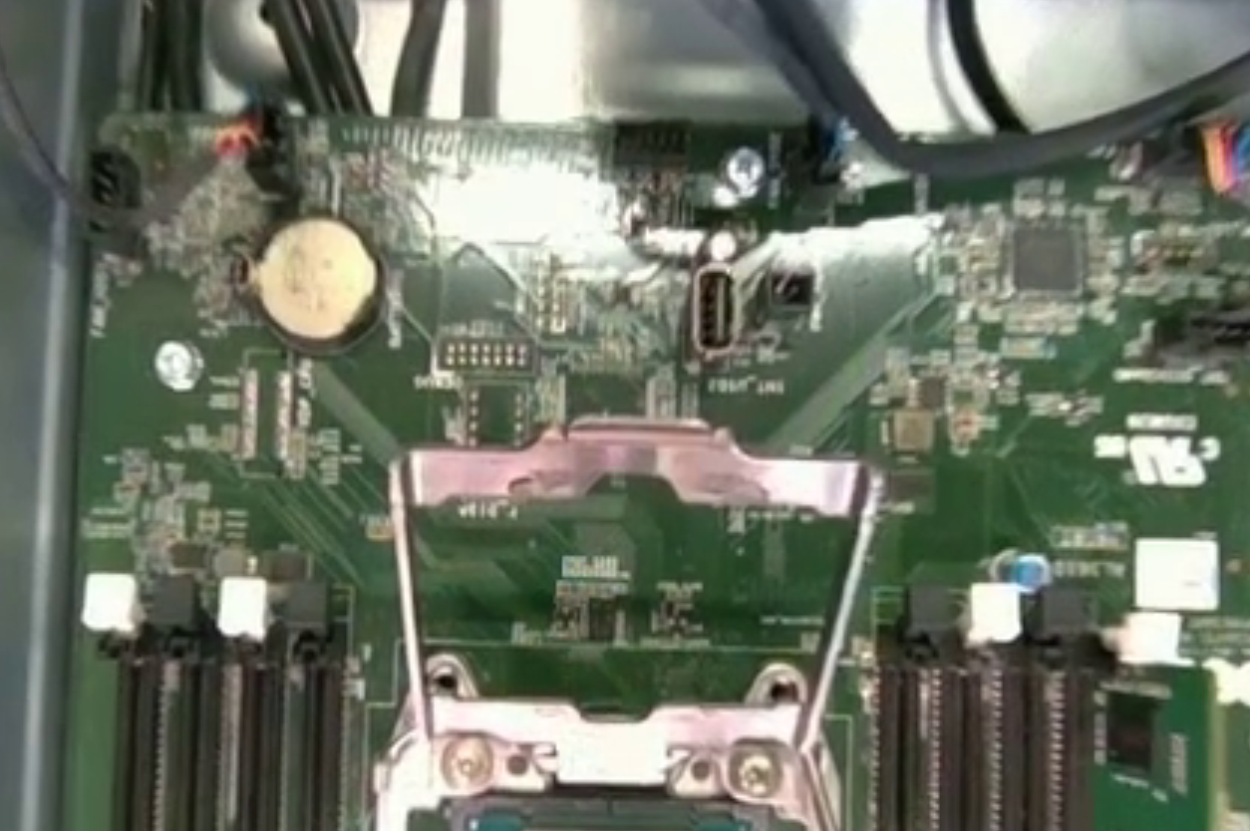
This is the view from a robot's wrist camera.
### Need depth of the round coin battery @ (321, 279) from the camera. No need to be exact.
The camera is 8 inches from the round coin battery @ (321, 279).

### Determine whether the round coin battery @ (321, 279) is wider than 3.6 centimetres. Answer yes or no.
No

